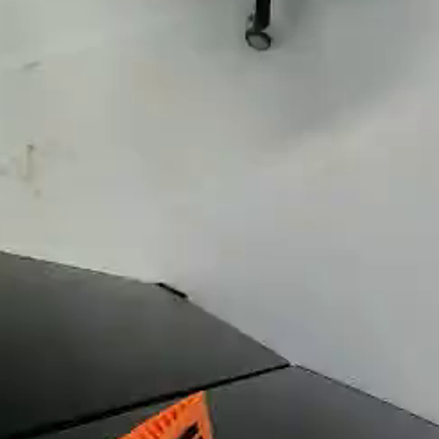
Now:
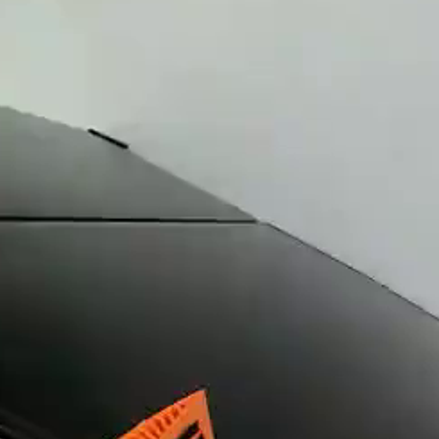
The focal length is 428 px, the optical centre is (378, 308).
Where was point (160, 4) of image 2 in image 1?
[228, 190]
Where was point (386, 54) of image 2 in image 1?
[405, 234]
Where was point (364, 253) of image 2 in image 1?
[382, 394]
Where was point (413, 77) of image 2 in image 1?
[427, 252]
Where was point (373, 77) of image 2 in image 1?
[395, 251]
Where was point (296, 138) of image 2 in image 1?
[328, 295]
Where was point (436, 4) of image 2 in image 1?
out of view
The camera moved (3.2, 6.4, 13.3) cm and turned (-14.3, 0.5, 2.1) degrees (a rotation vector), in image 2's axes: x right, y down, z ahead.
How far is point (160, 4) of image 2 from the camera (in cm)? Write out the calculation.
In image 1: (228, 190)
Lens distortion: too large to triangulate
Estimated depth ≈ 84.8 cm
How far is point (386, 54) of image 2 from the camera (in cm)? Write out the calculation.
In image 1: (405, 234)
Lens distortion: small
With the camera's turn undone = (405, 234) rotated by (14.3, -0.5, -2.1) degrees = (398, 116)
Shift in y = 116 − 54 = 62 px
Pixels from centre = 116 − 308 = -192 px
Depth = (focal length × move down − pixels from centre × move ahead) / shift = (428 × 6.4 − (-192) × 13.3) / 62 = (2739.2 − (-2553.6)) / 62 = 5292.8 / 62 = 85.4 cm
